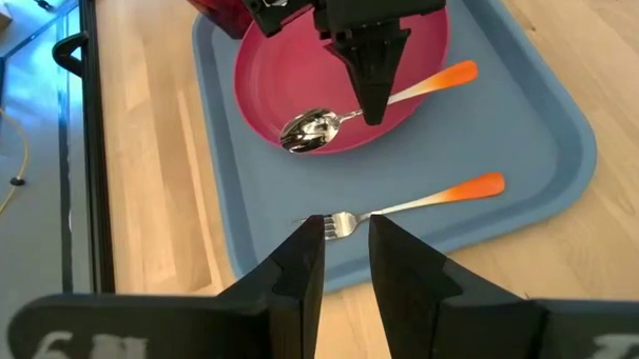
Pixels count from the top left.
Prompt: If the spoon at pixel <336, 119> were nudged slightly to the right in the image, would the gap between it and the orange handle at pixel <447, 77> in the photo shrink?
Response: yes

Prompt: If a cover slid in from the right edge of the image, would the spoon at pixel <336, 119> be hidden after or before the orange handle at pixel <447, 77>?
Response: after

Prompt: If you push the fork at pixel <415, 203> sideways from its right side, as seen from the camera, does it move away from the gripper or toward the gripper?
Response: toward the gripper

